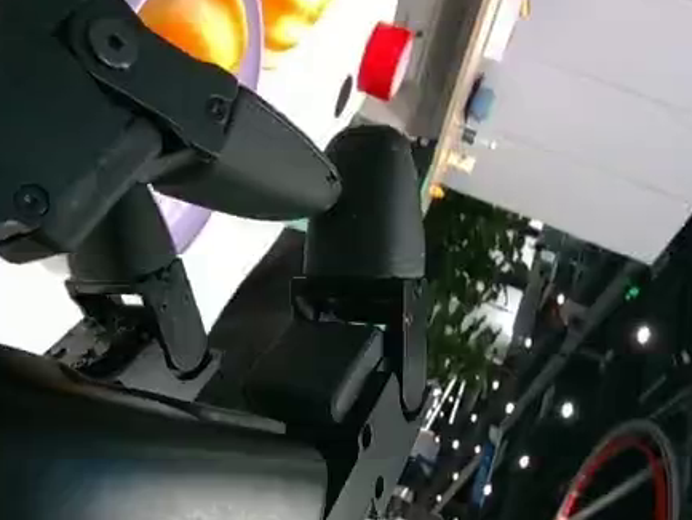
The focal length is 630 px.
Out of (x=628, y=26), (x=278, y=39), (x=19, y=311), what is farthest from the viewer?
(x=628, y=26)

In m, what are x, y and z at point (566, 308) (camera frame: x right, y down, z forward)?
(1.712, 0.377, 4.869)

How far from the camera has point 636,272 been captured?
14.990 ft

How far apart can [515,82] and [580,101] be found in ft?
0.77

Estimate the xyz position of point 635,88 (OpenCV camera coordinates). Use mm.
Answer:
(965, -569, 2143)

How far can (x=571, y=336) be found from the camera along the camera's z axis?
4812 mm

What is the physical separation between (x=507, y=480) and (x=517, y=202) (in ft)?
10.05

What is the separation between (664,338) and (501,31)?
3.19m

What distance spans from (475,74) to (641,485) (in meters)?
2.91

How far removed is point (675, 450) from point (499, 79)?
98.24 inches

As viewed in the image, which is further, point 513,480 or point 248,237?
point 513,480

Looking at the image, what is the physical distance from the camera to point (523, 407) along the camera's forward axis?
4.91 m

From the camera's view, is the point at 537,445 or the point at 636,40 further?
the point at 537,445

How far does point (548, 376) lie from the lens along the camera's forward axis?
4.83 m

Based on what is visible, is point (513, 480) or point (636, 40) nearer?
point (636, 40)

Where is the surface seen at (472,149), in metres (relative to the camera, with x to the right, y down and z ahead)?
(0.489, -0.425, 2.480)

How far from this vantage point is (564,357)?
477.2cm

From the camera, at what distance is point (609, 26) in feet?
6.69

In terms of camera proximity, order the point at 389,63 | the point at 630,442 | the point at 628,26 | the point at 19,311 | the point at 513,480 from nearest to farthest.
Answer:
the point at 19,311 < the point at 389,63 < the point at 628,26 < the point at 630,442 < the point at 513,480

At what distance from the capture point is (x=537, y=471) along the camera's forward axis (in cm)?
476.8

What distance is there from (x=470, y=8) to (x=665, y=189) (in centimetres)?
98.5

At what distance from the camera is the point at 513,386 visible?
494.8 cm

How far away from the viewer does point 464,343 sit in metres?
4.24
